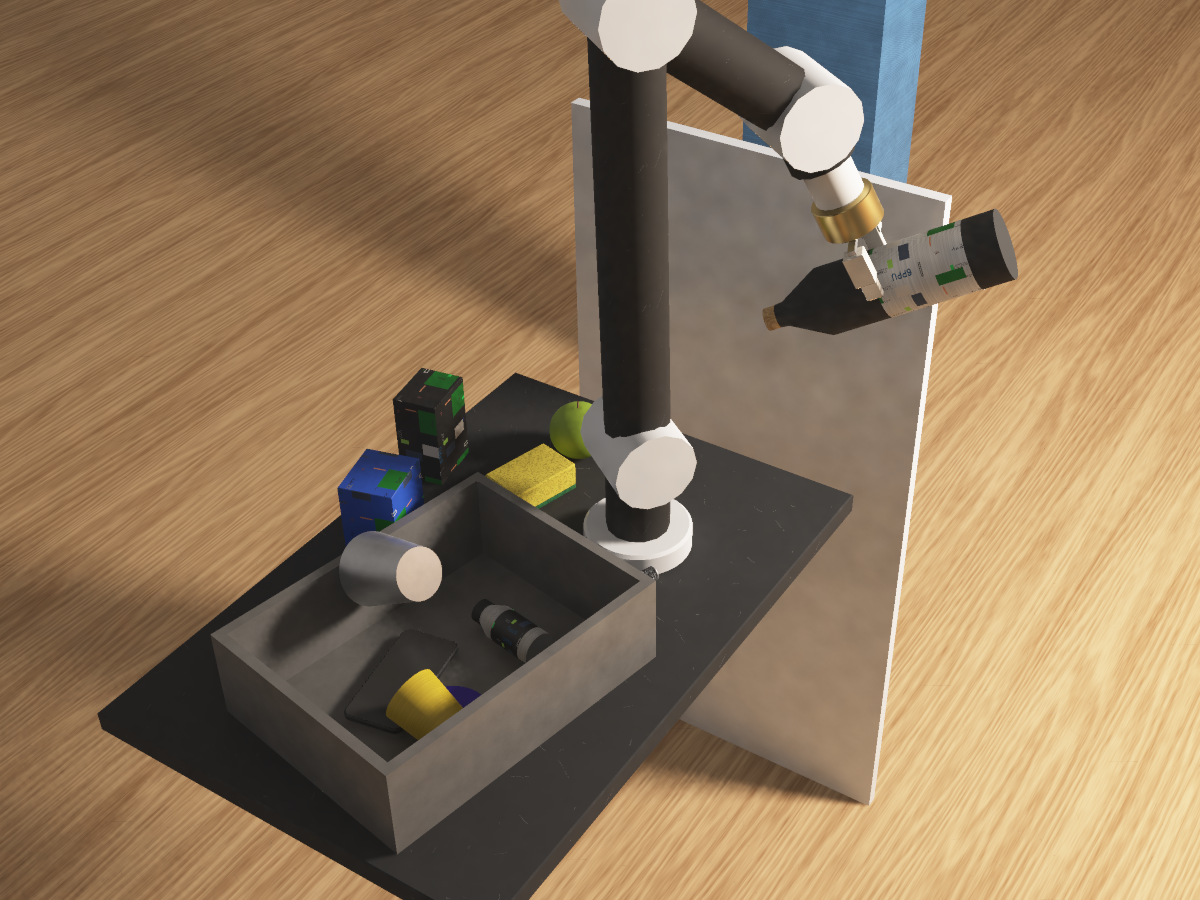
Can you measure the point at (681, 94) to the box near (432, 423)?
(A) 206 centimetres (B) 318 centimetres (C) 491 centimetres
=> (B) 318 centimetres
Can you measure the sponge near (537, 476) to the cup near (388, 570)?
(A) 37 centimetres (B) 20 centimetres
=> (A) 37 centimetres
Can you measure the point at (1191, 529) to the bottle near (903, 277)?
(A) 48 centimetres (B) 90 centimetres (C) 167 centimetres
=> (C) 167 centimetres
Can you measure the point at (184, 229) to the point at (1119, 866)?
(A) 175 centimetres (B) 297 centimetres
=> (B) 297 centimetres
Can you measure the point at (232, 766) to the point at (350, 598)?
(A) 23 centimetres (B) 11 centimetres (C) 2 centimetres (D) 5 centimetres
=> (A) 23 centimetres
